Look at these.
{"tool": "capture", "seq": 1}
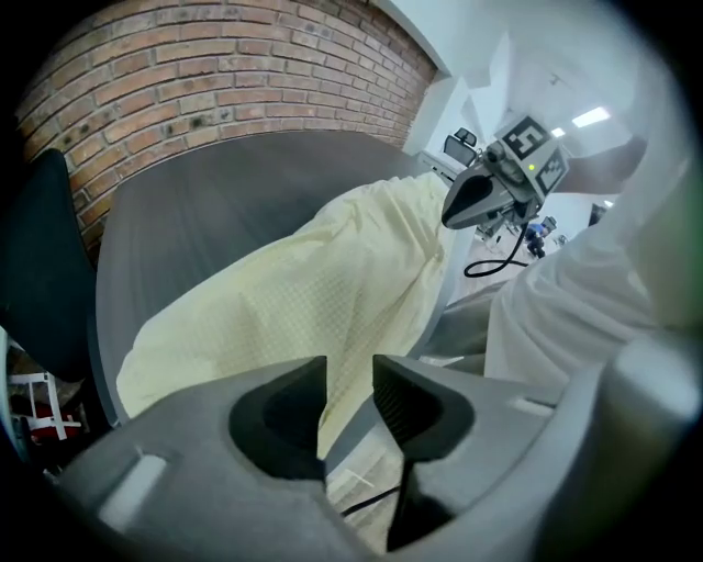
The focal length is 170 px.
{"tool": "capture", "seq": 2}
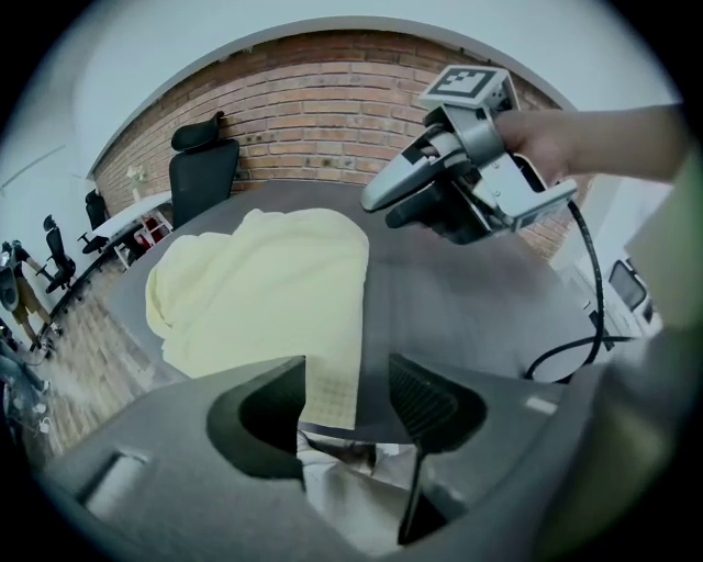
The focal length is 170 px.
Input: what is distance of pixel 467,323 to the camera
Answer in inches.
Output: It's about 7.5 inches away.
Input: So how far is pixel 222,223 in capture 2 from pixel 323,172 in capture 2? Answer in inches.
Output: ~20.2 inches
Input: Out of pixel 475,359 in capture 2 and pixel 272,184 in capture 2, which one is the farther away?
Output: Pixel 272,184 in capture 2 is further away.
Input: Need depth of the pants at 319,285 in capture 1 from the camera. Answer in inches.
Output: About 7.6 inches from the camera.
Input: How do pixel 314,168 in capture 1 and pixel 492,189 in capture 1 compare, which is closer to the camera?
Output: Pixel 492,189 in capture 1 is in front.
